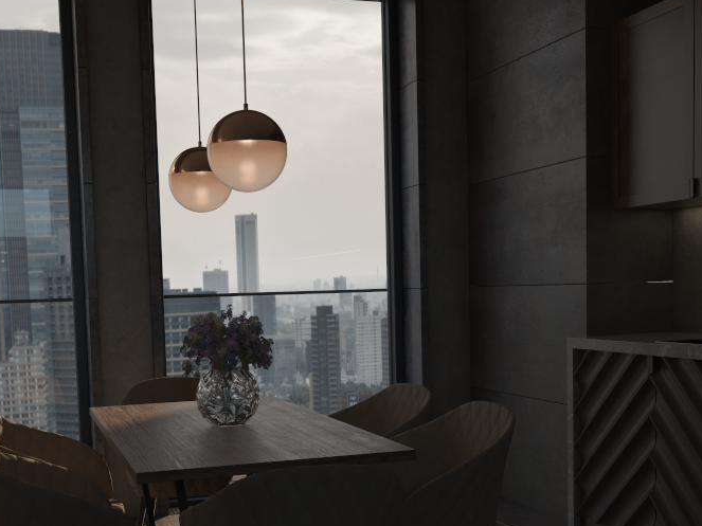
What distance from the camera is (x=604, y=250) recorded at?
4.60 meters

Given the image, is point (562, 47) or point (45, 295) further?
point (45, 295)

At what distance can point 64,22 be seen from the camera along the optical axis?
16.9ft

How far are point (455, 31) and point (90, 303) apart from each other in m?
2.65

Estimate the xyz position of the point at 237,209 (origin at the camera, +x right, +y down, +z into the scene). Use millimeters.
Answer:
(-661, -311, 5474)

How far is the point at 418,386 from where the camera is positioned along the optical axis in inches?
142

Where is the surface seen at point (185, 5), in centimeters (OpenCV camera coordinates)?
(-94, -144, 541)

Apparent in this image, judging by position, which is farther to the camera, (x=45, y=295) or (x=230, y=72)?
(x=230, y=72)

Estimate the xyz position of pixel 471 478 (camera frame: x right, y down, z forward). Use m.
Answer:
(0.35, 0.63, 2.72)

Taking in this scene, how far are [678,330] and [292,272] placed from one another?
2162 millimetres

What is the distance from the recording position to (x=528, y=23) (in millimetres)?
5064

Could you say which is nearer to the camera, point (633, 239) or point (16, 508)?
point (16, 508)

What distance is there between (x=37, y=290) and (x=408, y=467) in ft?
9.08

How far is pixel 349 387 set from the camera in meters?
5.68

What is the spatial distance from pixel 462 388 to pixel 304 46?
7.34 feet

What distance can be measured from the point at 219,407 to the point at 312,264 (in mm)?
2660

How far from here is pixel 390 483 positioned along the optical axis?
2.07 meters

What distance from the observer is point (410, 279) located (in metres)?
5.67

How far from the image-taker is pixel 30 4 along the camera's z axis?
201 inches

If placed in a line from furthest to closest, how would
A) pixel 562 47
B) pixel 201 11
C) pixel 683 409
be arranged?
pixel 201 11 > pixel 562 47 > pixel 683 409

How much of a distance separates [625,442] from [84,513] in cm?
261

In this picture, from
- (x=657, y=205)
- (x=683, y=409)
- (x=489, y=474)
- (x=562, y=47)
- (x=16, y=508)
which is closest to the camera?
(x=16, y=508)

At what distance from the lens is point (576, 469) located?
446 cm
